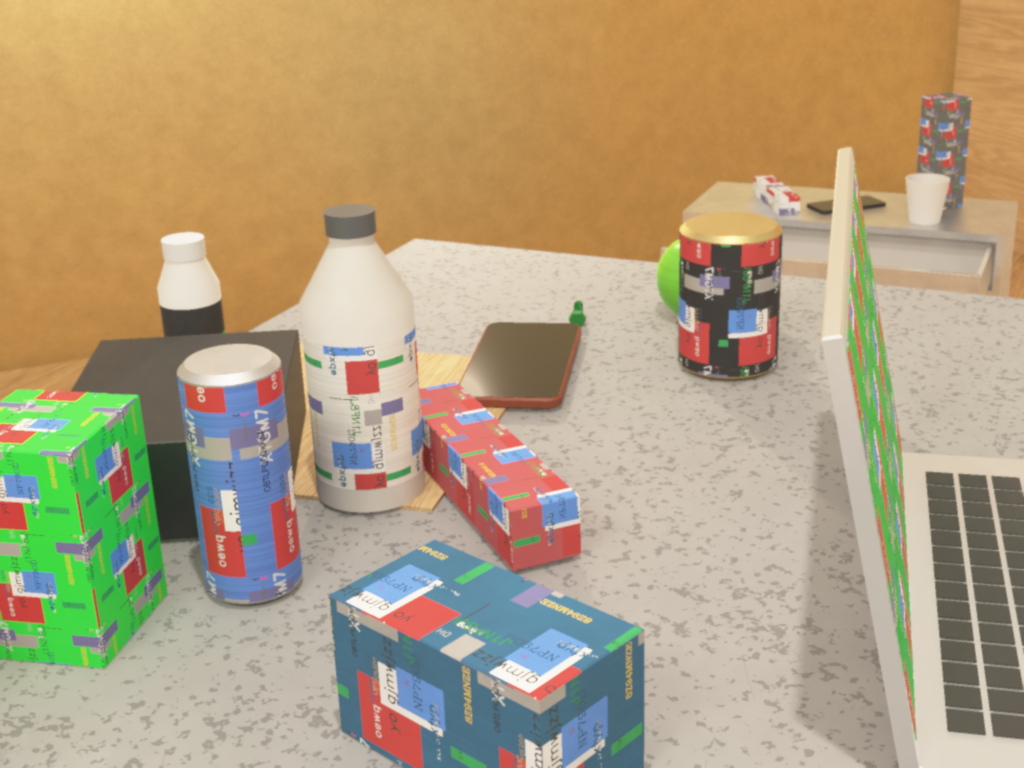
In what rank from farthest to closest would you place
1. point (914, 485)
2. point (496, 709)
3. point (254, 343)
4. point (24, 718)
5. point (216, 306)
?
point (216, 306), point (254, 343), point (914, 485), point (24, 718), point (496, 709)

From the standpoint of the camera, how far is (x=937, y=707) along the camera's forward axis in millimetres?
625

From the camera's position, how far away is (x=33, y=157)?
3.573 meters

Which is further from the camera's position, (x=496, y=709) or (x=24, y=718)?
(x=24, y=718)

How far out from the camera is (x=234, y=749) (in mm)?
635

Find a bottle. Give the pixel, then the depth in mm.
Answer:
(361, 371), 808 mm

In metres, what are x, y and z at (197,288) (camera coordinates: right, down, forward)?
(-0.224, -0.068, 0.996)

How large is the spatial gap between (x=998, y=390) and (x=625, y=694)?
520 mm

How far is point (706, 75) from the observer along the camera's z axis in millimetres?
4200

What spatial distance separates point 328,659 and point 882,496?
0.285m

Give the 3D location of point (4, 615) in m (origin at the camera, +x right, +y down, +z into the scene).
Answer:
(-0.254, 0.116, 0.699)

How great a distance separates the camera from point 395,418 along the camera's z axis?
82.7 centimetres

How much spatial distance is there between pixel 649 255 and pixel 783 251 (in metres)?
1.497

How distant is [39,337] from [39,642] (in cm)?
321.2

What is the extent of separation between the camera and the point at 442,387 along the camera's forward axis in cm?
92.3

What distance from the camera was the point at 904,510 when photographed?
77.7 centimetres

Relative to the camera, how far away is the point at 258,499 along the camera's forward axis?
2.381ft

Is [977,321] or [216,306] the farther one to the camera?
[977,321]
